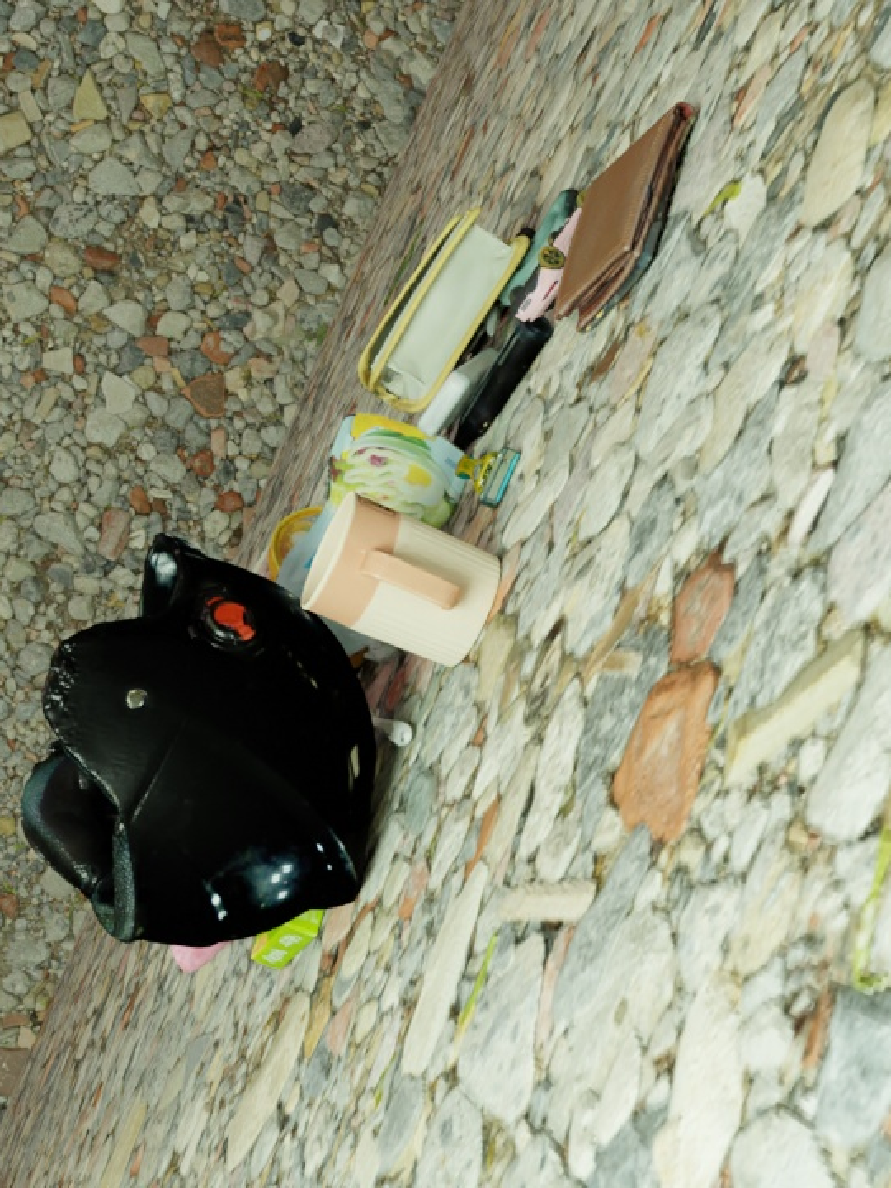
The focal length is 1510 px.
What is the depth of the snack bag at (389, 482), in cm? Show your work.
Edges: (448, 440), (346, 653)
Physical span parallel to the image plane: about 18.1 cm
Span in the image = sqrt((448 - 346)^2 + (653 - 440)^2) = 236 px
Depth = focal length * physical span / span in the image = 1510 * 18.1 / 236 = 115.8 cm
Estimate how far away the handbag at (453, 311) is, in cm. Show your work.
Edges: (479, 207), (366, 390)
Physical span parallel to the image plane: about 17.8 cm
Span in the image = sqrt((479 - 366)^2 + (390 - 207)^2) = 215 px
Depth = focal length * physical span / span in the image = 1510 * 17.8 / 215 = 125.0 cm
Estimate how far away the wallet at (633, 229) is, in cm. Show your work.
Edges: (688, 103), (557, 316)
Physical span parallel to the image plane: about 15.9 cm
Span in the image = sqrt((688 - 557)^2 + (316 - 103)^2) = 250 px
Depth = focal length * physical span / span in the image = 1510 * 15.9 / 250 = 96.0 cm
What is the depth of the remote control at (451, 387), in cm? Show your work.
Edges: (488, 348), (426, 434)
Physical span parallel to the image plane: about 8.3 cm
Span in the image = sqrt((488 - 426)^2 + (434 - 348)^2) = 106 px
Depth = focal length * physical span / span in the image = 1510 * 8.3 / 106 = 118.2 cm
